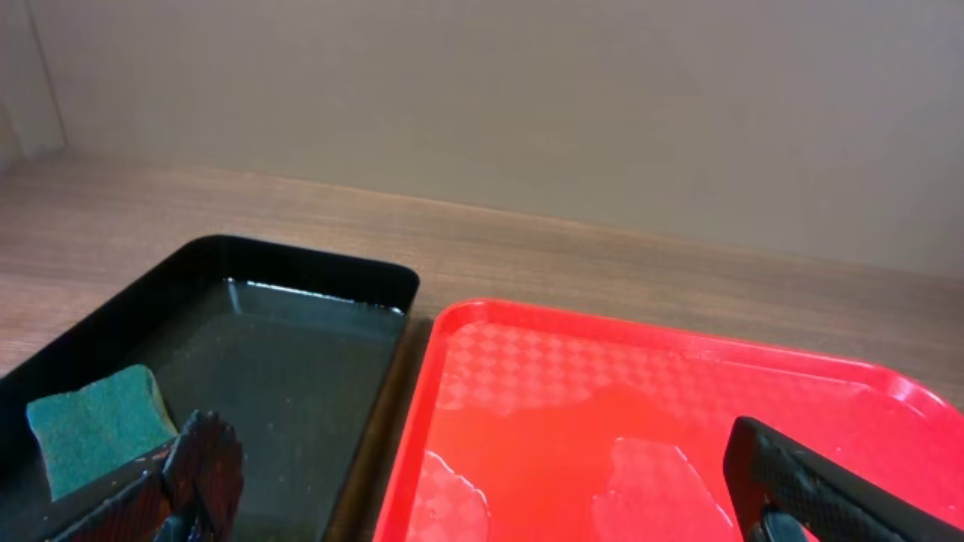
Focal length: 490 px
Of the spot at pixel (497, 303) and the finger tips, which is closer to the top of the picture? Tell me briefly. The spot at pixel (497, 303) is closer to the top edge than the finger tips.
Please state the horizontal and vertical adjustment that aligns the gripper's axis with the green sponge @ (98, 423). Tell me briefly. Move 195 millimeters left and 105 millimeters down.
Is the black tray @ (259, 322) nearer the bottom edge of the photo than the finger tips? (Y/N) N.
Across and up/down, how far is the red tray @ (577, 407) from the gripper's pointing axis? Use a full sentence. It's 66 millimeters right and 162 millimeters down in the gripper's frame.
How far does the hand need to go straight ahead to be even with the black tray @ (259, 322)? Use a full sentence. The fingertips would draw level with the black tray @ (259, 322) after a forward move of 241 millimeters.
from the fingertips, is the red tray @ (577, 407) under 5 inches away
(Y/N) N
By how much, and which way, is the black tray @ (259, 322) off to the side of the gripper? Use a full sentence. The lateral move that lines the hand up with the black tray @ (259, 322) is 168 millimeters left.
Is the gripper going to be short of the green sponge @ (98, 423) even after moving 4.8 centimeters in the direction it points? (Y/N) Y
